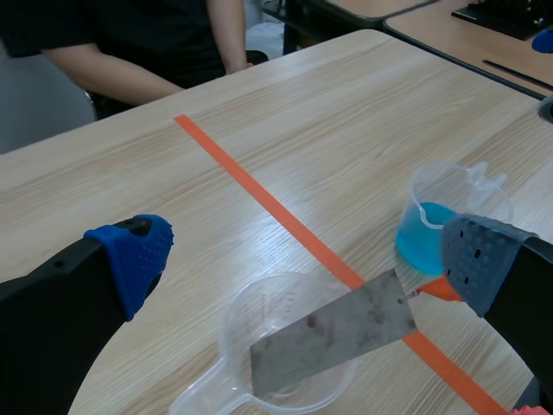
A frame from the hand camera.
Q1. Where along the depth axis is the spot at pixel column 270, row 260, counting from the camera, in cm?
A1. 36.6

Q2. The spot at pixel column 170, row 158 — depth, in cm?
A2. 46.8

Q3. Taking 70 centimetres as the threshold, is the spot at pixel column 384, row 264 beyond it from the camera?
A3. nope

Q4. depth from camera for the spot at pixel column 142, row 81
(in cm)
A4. 73.3

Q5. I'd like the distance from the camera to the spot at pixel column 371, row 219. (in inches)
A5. 16.2

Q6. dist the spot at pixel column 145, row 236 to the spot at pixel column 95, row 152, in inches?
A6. 17.3

